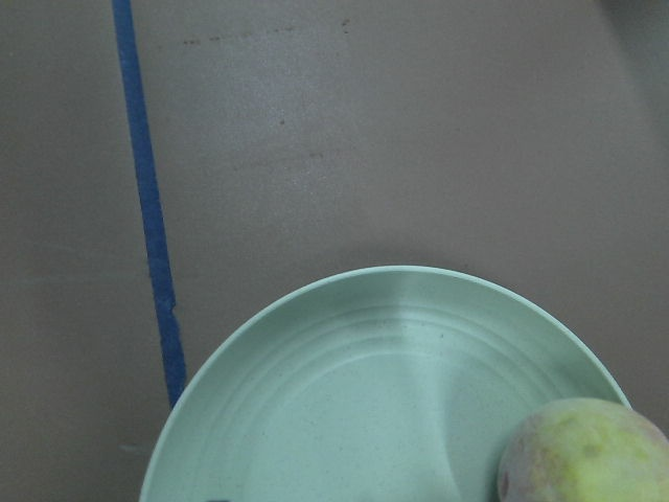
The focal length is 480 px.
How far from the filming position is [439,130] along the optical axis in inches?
10.95

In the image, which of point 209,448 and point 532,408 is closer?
point 209,448

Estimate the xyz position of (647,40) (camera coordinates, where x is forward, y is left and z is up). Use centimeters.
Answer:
(30.8, -20.0, 13.4)

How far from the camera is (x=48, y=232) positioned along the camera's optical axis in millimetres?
243

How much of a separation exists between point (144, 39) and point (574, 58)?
25.7 cm

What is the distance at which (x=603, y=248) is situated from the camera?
0.271 metres

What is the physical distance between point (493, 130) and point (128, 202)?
0.207 m

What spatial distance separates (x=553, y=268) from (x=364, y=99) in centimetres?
14.2

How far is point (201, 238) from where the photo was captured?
250 mm

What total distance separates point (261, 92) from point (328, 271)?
0.109m

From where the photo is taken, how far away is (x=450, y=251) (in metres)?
0.262

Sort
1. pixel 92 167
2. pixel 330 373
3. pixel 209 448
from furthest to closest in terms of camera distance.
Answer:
pixel 92 167, pixel 330 373, pixel 209 448

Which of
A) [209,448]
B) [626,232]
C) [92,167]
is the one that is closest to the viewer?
[209,448]

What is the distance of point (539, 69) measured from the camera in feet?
0.965

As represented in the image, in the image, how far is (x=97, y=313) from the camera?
0.237m

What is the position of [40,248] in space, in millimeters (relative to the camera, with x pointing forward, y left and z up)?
(241, 148, 1)

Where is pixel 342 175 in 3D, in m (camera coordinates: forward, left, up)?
(0.266, -0.004, 0.041)

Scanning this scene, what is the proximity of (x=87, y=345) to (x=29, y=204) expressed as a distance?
0.260ft

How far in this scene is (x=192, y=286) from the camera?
244 mm

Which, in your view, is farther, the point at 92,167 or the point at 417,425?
the point at 92,167

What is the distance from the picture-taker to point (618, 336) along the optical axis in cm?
26.0

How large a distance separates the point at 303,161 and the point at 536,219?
5.28 inches

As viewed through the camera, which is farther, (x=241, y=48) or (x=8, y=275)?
(x=241, y=48)
